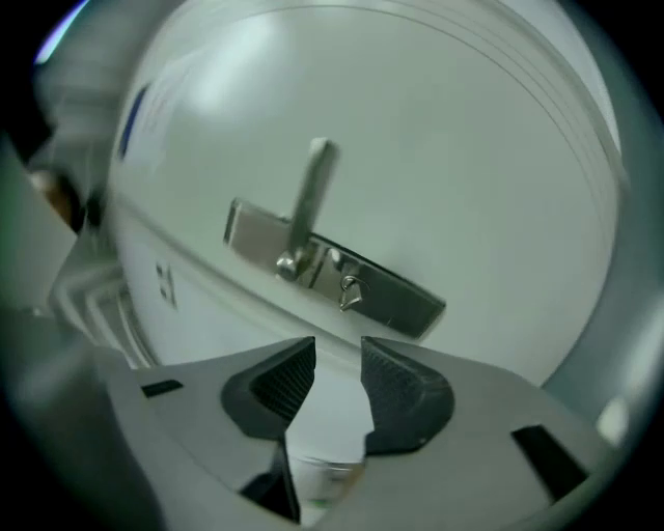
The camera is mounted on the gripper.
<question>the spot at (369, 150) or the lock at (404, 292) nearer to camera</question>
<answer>spot at (369, 150)</answer>
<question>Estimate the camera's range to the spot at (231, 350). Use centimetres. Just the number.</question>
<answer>39.6</answer>
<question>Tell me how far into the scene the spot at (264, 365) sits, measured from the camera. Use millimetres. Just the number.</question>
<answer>62</answer>
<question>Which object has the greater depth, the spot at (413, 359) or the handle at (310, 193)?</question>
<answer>handle at (310, 193)</answer>
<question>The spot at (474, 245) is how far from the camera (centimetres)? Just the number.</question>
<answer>17.7</answer>
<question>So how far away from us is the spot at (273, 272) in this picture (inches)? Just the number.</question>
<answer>8.7</answer>
